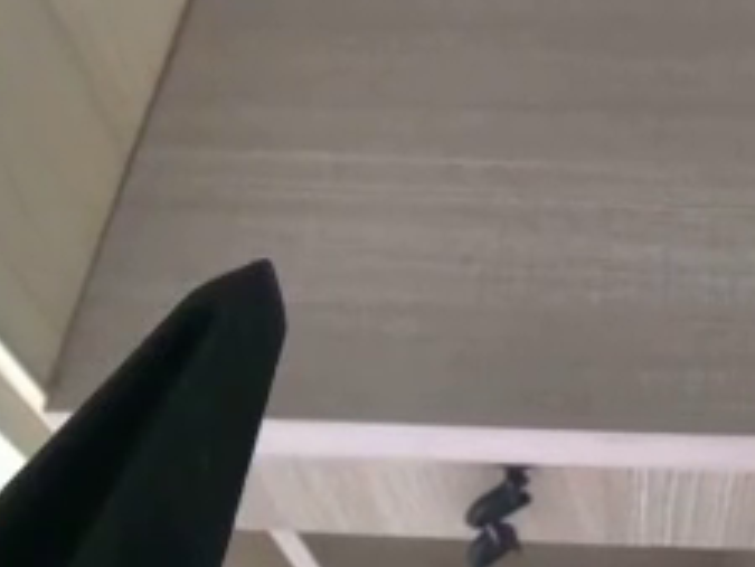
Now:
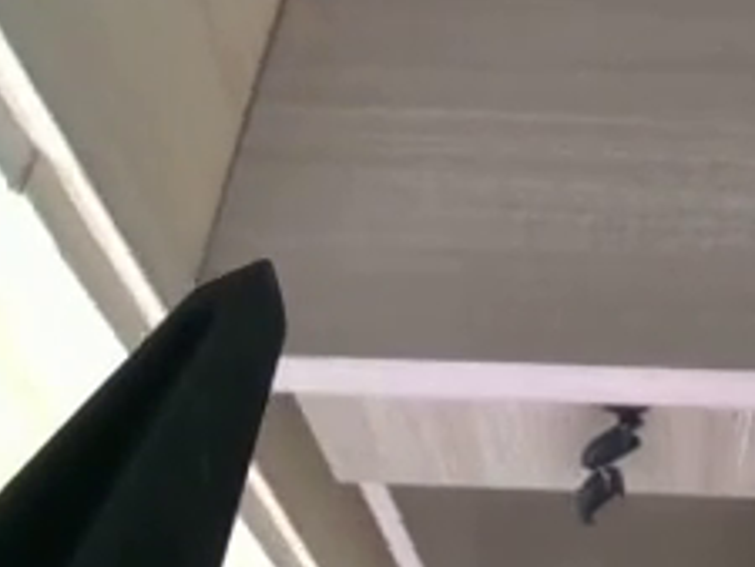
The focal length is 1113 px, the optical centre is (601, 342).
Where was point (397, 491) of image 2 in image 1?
[309, 538]
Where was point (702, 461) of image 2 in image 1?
[603, 514]
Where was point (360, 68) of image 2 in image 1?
[252, 109]
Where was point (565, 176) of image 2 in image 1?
[455, 223]
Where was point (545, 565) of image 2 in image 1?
out of view
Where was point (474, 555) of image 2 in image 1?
out of view
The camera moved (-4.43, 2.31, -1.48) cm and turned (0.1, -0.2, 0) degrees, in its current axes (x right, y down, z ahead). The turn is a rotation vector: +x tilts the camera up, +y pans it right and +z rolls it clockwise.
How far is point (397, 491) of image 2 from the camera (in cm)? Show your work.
Same point in image 1: (309, 538)
Lens distortion: small
Without the rotation = (309, 538) rotated by (-0.1, 0.2, 0) degrees = (313, 540)
Disparity in x = 313 − 397 = -84 px
Pixels from centre = 313 − 601 = -288 px
Depth = (focal length × move right − pixels from centre × move ahead) ÷ disparity = (1113 × (-4.43) − (-288) × (-1.48)) ÷ (-84) = (-4930.59 − 426.24) ÷ (-84) = -5356.83 ÷ (-84) = 63.8 cm
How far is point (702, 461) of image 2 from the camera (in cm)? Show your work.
Same point in image 1: (603, 514)
Lens distortion: small
Without the rotation = (603, 514) rotated by (-0.1, 0.2, 0) degrees = (607, 516)
Disparity in x = 607 − 702 = -95 px
Pixels from centre = 607 − 601 = 6 px
Depth = (focal length × move right − pixels from centre × move ahead) ÷ disparity = (1113 × (-4.43) − 6 × (-1.48)) ÷ (-95) = (-4930.59 − (-8.88)) ÷ (-95) = -4921.71 ÷ (-95) = 51.8 cm
